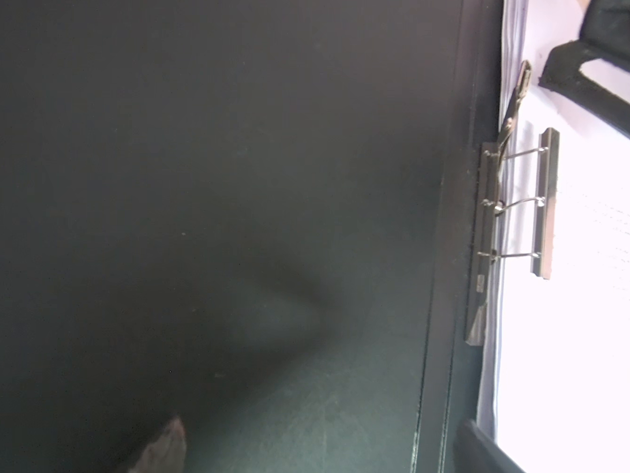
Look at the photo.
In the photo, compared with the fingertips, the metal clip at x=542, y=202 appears higher.
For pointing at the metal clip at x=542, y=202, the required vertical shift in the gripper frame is up.
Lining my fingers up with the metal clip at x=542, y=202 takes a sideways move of 11 cm right.
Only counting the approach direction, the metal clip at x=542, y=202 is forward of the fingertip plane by 8 cm.
